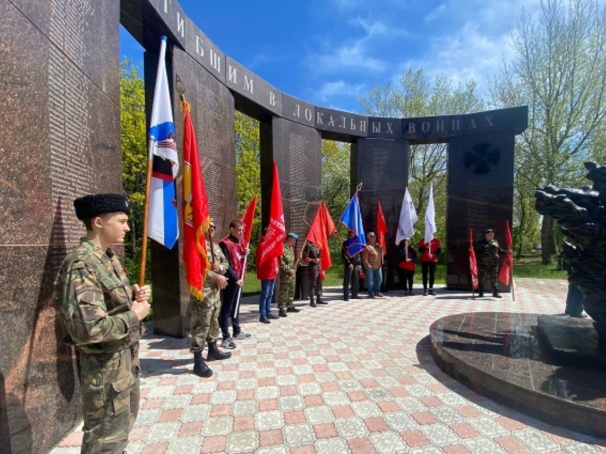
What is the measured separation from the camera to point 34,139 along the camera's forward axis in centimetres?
241

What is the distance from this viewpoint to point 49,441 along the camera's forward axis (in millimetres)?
2475

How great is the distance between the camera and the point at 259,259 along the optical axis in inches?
245

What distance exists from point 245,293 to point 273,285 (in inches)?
159

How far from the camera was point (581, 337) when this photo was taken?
4017mm

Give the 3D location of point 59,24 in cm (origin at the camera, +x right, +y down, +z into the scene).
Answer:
(-210, -174, 282)

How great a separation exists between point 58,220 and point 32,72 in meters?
1.11

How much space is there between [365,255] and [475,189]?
160 inches

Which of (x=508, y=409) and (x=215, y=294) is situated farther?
(x=215, y=294)

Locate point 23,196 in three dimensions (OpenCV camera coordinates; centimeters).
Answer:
(-196, -21, 229)

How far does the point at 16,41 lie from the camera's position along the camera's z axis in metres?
2.29

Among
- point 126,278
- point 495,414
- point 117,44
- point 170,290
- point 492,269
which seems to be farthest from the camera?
point 492,269

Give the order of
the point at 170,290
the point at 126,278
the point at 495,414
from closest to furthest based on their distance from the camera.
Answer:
1. the point at 126,278
2. the point at 495,414
3. the point at 170,290

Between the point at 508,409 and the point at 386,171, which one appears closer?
the point at 508,409

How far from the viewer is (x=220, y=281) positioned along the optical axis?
415cm

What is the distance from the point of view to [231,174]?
22.9ft

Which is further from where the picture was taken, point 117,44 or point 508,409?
point 117,44

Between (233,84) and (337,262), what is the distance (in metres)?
14.0

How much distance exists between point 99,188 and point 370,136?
863cm

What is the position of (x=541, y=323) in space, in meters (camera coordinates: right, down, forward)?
(3.40, 1.37, 4.70)

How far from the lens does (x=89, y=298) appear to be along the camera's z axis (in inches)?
75.0

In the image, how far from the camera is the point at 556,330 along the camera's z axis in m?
4.33

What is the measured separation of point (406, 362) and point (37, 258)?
13.6 ft
